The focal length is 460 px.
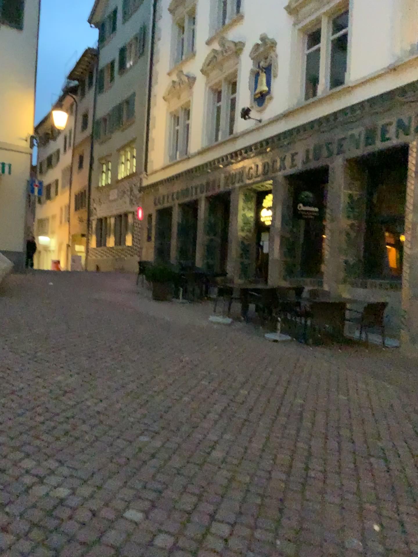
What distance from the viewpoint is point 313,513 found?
251 centimetres

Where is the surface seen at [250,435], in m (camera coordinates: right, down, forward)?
(0.32, 1.24, 3.50)

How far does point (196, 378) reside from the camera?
4789 mm

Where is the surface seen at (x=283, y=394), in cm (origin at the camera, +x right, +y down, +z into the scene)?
(76, 124, 469)

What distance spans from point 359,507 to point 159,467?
118 cm

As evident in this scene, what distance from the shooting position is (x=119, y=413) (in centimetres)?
356

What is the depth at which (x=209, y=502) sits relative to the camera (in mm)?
2492

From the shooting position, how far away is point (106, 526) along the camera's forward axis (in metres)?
2.17

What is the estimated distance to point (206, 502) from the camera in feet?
8.17

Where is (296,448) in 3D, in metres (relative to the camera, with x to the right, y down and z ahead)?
(0.64, 1.28, 3.35)

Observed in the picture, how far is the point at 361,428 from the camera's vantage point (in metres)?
3.91

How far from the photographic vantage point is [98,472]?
264 centimetres

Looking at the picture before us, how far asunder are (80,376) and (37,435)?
4.19ft

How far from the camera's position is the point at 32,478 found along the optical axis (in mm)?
2488
